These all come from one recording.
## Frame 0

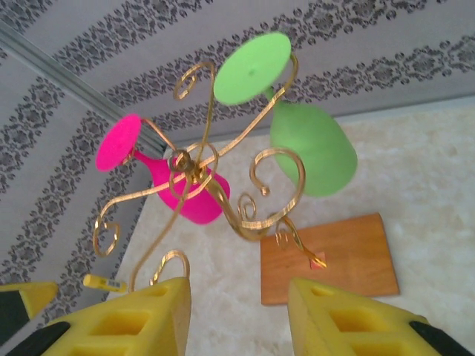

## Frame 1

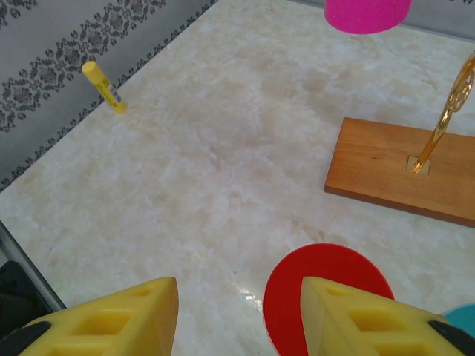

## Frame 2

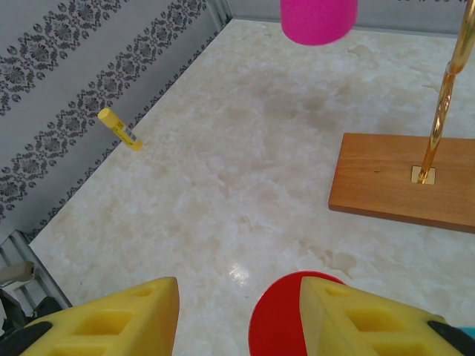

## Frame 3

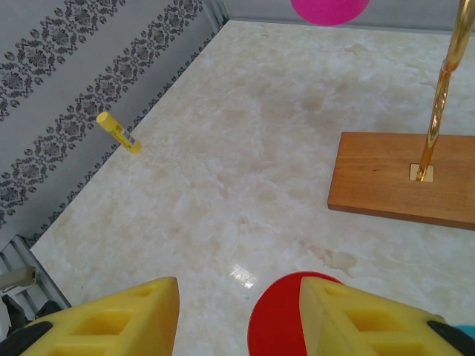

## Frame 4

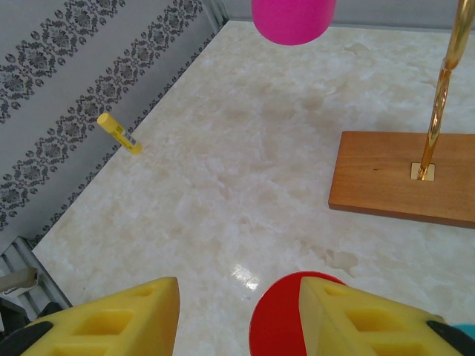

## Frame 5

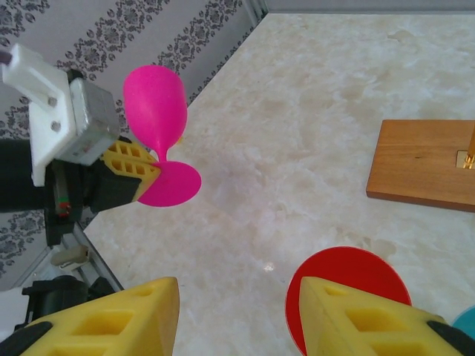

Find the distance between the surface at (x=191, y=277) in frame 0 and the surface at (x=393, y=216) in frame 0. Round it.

16 inches

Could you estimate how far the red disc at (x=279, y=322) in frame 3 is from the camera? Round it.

8 inches

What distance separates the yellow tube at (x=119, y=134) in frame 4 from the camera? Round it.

22 inches

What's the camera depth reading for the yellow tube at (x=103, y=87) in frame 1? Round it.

20 inches

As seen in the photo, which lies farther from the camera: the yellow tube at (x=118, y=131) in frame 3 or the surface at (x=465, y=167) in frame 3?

the yellow tube at (x=118, y=131) in frame 3

